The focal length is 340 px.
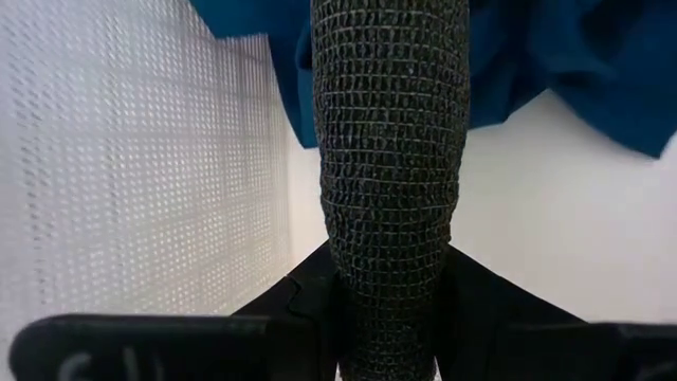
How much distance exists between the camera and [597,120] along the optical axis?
0.186m

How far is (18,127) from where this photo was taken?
107 mm

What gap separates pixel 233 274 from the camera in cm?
20.2

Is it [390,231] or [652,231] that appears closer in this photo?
[390,231]

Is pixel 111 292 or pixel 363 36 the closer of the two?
pixel 363 36

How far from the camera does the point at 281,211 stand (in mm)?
250

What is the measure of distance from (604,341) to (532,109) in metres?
0.195

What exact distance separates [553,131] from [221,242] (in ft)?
0.664

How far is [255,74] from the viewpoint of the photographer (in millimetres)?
208

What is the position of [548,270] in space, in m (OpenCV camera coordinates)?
(0.127, 0.047, 0.208)

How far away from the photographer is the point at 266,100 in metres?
0.220

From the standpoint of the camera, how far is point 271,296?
67 millimetres

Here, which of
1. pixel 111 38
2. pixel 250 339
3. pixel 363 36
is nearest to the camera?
pixel 250 339

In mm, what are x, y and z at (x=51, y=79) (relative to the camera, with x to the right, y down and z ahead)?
(-98, -39, 115)

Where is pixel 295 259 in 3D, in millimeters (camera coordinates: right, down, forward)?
(-35, 51, 264)

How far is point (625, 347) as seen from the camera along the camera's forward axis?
0.035 metres

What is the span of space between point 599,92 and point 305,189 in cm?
18.7

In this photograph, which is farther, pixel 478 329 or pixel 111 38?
pixel 111 38

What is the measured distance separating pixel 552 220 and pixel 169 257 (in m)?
0.213

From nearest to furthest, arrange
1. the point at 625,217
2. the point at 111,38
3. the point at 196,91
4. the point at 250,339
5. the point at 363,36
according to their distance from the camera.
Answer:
the point at 250,339 → the point at 363,36 → the point at 111,38 → the point at 196,91 → the point at 625,217

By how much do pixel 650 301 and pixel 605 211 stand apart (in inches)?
2.20

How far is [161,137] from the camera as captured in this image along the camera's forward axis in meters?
0.155

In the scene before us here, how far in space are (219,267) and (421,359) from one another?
0.471 ft
